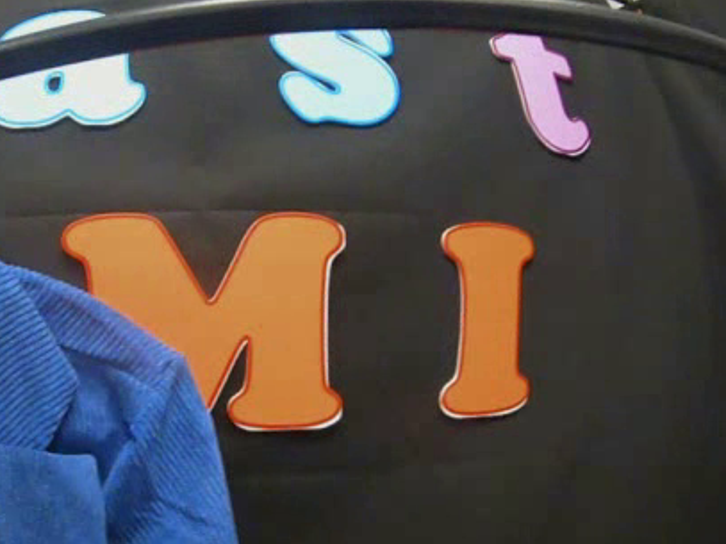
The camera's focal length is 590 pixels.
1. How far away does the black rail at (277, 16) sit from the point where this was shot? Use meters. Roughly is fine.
0.19 meters
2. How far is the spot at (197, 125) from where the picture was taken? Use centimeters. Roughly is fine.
78 centimeters
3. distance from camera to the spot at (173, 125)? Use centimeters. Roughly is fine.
77 centimeters
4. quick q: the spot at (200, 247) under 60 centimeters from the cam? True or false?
false
